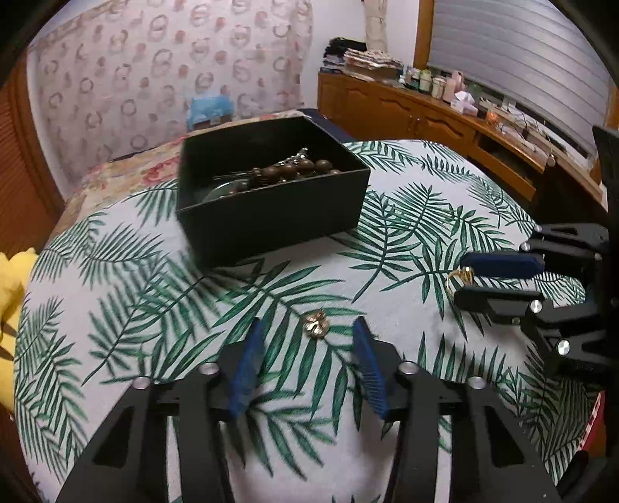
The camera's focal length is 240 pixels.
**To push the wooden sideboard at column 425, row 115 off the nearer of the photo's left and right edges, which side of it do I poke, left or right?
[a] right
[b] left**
b

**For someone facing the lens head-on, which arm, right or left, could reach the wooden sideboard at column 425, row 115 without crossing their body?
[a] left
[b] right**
a

